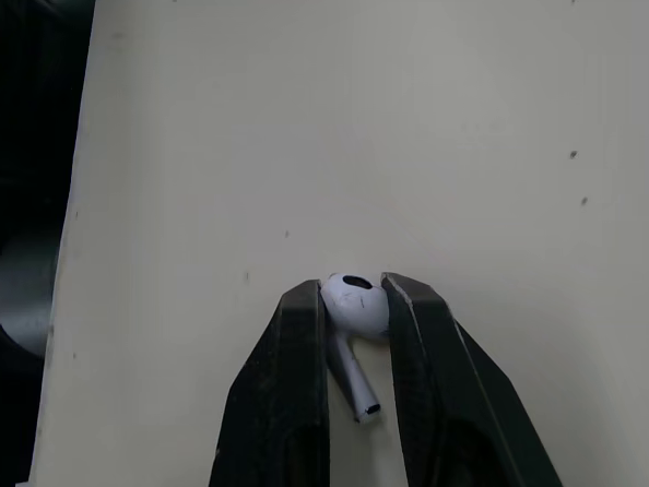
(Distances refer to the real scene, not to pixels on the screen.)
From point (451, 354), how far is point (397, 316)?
0.72 inches

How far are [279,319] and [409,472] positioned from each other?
0.04 meters

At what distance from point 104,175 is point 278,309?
8.2 centimetres

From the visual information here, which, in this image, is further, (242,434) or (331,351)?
(331,351)

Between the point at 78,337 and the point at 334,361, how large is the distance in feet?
0.22

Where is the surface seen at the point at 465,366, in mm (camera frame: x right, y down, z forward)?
(22, 19, 67)

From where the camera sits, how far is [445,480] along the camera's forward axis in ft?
0.21

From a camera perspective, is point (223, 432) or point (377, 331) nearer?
point (223, 432)

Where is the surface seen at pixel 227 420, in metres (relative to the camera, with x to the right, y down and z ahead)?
(-0.015, 0.027, 0.064)

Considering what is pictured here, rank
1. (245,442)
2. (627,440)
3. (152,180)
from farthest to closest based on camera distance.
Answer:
(152,180) → (627,440) → (245,442)

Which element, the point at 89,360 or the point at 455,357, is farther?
the point at 89,360

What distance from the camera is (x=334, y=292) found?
0.301 feet

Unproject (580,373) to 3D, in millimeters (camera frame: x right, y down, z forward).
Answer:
(58, 29, 96)

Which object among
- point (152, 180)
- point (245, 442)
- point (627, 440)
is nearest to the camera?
point (245, 442)

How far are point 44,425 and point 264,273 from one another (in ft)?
0.21

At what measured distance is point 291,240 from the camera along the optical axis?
11.3 cm

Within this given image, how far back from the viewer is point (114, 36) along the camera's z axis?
0.494 ft

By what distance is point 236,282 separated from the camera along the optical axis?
0.363 ft

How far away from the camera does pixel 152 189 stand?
124 millimetres

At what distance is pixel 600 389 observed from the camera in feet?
0.31

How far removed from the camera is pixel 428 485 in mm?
66

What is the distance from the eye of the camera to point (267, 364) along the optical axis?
70 millimetres

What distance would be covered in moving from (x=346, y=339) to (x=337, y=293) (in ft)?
0.04
